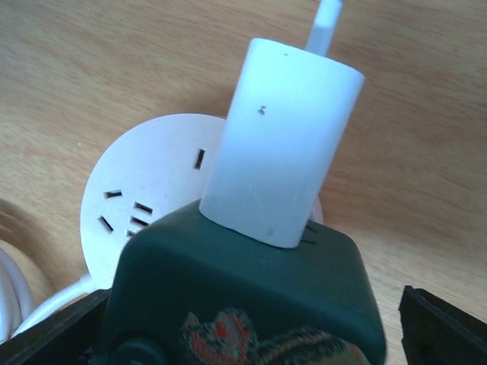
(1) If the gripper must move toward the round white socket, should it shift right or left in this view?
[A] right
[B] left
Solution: [B]
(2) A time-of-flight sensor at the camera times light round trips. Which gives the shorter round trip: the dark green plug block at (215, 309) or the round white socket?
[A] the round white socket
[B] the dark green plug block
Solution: [B]
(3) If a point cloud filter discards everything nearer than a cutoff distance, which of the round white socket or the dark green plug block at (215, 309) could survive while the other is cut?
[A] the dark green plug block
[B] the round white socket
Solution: [B]
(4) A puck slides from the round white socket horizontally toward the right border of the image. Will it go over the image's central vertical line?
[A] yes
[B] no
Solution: [A]
